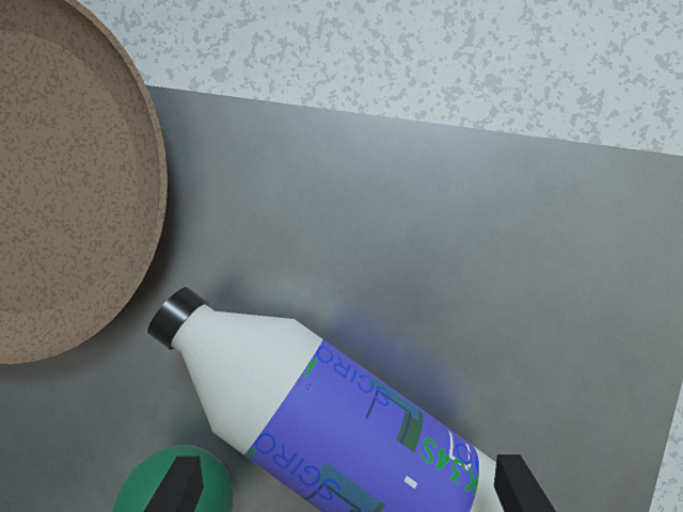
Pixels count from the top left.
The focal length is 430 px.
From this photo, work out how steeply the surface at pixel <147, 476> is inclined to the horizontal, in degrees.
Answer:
63 degrees.
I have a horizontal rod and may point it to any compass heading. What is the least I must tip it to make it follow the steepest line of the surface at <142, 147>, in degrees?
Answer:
25 degrees.
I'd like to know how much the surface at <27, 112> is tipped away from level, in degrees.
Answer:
0 degrees.
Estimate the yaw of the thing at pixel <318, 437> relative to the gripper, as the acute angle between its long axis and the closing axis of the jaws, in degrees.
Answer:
35 degrees.
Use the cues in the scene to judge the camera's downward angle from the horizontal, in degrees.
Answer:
81 degrees.
